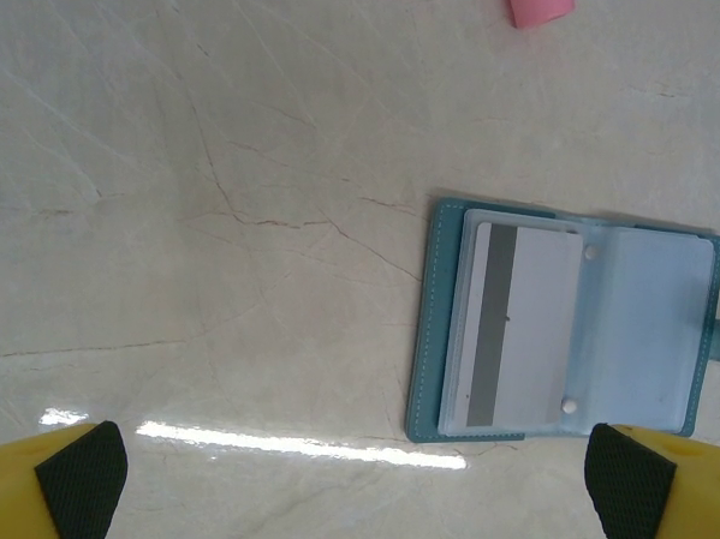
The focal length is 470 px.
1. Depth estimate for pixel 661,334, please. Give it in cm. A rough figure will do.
22 centimetres or so.
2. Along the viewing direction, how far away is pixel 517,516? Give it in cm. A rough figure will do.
Around 22 centimetres.
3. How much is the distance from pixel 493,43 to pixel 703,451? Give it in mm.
About 172 millimetres apart.
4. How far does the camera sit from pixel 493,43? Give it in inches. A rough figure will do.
I'd estimate 8 inches.
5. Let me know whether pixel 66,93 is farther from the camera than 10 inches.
nope
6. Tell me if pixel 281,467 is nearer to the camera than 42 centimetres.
yep
